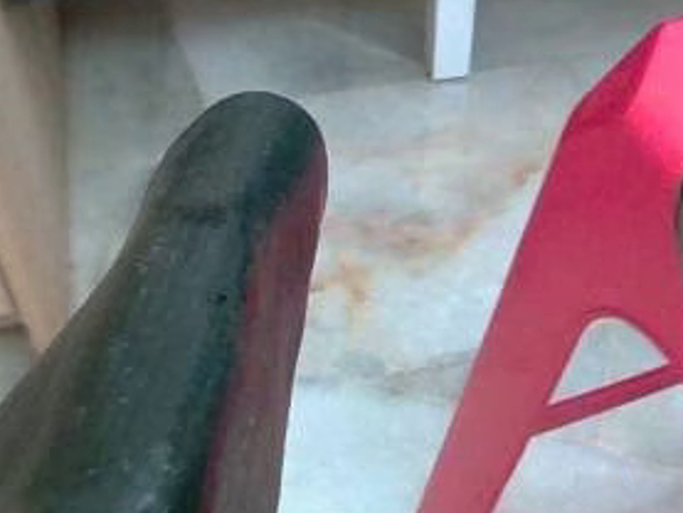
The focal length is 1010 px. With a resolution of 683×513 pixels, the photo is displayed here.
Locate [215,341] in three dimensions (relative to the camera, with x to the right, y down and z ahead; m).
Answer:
(-0.008, 0.005, 0.066)

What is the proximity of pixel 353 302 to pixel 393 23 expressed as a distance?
33.9 centimetres

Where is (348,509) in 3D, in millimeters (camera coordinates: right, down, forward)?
(6, 163, 682)

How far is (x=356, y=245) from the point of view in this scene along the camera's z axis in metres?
0.81

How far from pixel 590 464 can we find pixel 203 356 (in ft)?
2.19

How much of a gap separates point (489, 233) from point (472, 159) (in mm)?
84

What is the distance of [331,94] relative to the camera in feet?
3.03

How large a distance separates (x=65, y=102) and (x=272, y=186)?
854 millimetres

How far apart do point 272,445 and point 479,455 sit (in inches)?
15.81

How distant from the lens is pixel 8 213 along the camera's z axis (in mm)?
607

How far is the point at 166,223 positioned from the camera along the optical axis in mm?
77

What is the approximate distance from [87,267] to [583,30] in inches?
20.75

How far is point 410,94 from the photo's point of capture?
92.3cm

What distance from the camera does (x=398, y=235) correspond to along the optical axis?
0.82m

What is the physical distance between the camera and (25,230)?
0.66 meters

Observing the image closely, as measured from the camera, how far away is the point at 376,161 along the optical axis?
34.33 inches

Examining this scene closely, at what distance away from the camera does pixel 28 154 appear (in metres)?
0.70

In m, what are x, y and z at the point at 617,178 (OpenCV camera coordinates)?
(0.084, -0.024, 0.297)
